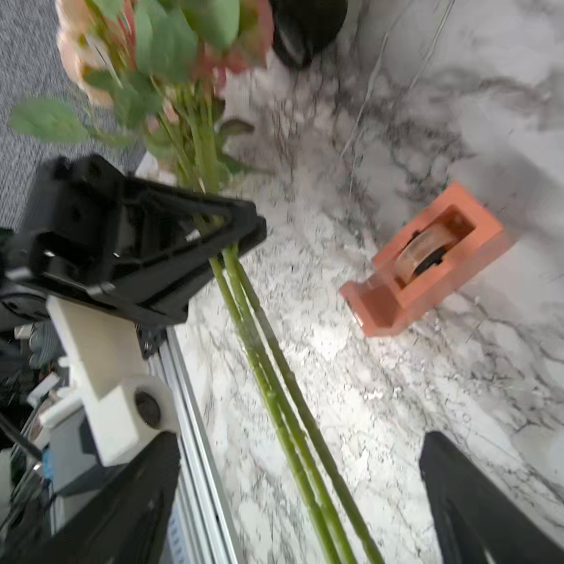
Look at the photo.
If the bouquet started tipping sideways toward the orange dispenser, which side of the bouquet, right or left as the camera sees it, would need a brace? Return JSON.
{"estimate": "right"}

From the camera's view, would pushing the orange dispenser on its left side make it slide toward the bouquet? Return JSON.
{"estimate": "no"}

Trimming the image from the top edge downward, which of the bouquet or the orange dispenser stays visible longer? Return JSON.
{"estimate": "the orange dispenser"}

